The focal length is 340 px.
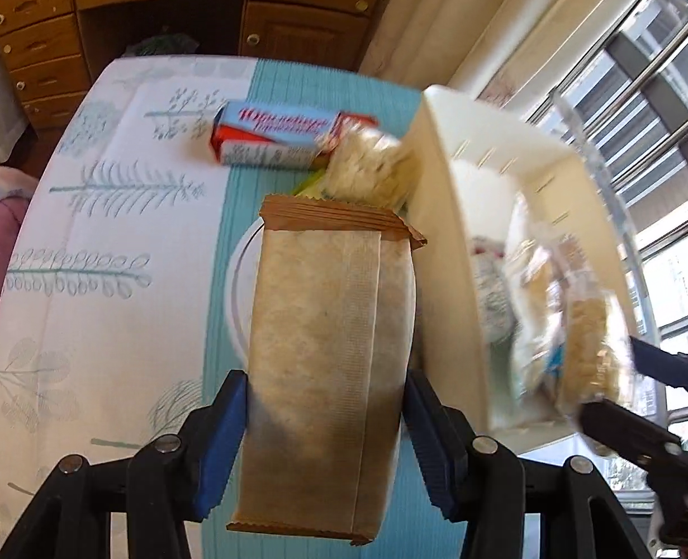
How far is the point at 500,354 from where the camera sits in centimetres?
29.9

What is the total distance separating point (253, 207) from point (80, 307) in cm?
16.9

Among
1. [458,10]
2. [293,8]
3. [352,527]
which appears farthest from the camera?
[293,8]

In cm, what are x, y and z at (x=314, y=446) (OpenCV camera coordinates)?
(-0.9, 5.6, 10.6)

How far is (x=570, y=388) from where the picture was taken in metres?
0.121

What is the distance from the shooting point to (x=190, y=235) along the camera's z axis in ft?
0.852

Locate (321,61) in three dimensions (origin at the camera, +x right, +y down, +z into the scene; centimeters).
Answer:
(-5.5, -63.7, 86.1)

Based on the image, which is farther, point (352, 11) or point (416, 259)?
point (352, 11)

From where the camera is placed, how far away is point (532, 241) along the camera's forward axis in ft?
0.829

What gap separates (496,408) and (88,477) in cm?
30.8

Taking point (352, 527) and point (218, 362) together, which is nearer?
point (352, 527)

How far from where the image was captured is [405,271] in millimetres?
121

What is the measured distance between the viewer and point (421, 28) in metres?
0.490

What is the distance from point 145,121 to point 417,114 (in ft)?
0.906

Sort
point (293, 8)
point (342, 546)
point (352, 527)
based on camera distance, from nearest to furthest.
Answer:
point (352, 527) → point (342, 546) → point (293, 8)

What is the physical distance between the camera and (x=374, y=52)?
75.0 centimetres

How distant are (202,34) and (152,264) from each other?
1.244m

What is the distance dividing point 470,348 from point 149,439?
0.228m

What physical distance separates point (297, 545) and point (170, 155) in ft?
1.153

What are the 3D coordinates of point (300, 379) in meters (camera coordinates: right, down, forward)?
(-0.014, 0.033, 0.111)

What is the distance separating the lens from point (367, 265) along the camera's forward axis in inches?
4.76

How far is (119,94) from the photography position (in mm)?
294

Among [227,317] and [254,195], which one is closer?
[227,317]
